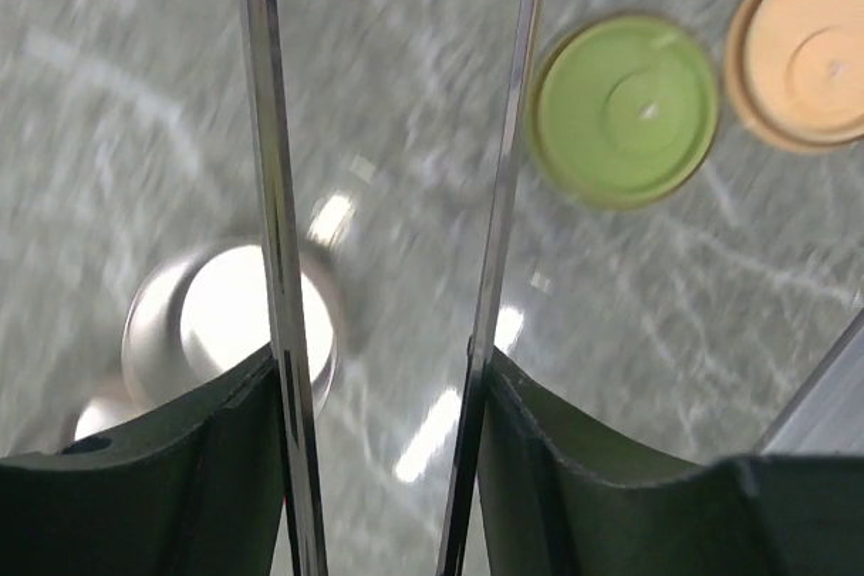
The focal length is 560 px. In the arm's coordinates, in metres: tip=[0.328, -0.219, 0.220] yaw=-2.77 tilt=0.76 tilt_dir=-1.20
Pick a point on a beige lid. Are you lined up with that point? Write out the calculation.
Beige lid: pixel (805, 32)
Going straight down, the gripper lands at: (400, 268)
Error right in the picture: about 0.236 m
Error up in the picture: about 0.142 m
Picture right, in the arm's axes = (cos(yaw), sin(yaw)) = (cos(-2.77), sin(-2.77)) = (-0.932, -0.363)
Picture up, in the arm's axes = (-sin(yaw), cos(yaw)) = (0.363, -0.932)
Move = error right * picture right + error up * picture up = 0.236 * (-0.932, -0.363) + 0.142 * (0.363, -0.932) = (-0.168, -0.218) m
Goal = tip + move = (0.328, -0.219) + (-0.168, -0.218) = (0.160, -0.437) m
Distance to move = sqrt((-0.168)^2 + (-0.218)^2) = 0.275 m
Lined up (within 0.02 m)? 0.275 >= 0.02, so no
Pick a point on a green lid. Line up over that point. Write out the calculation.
Green lid: pixel (625, 96)
Going straight down, the gripper lands at: (400, 268)
Error right in the picture: about 0.132 m
Error up in the picture: about 0.104 m
Picture right, in the arm's axes = (cos(yaw), sin(yaw)) = (cos(-2.77), sin(-2.77)) = (-0.932, -0.363)
Picture up, in the arm's axes = (-sin(yaw), cos(yaw)) = (0.363, -0.932)
Move = error right * picture right + error up * picture up = 0.132 * (-0.932, -0.363) + 0.104 * (0.363, -0.932) = (-0.085, -0.145) m
Goal = tip + move = (0.328, -0.219) + (-0.085, -0.145) = (0.243, -0.364) m
Distance to move = sqrt((-0.085)^2 + (-0.145)^2) = 0.168 m
Already lined up (within 0.02 m)? 0.168 >= 0.02, so no
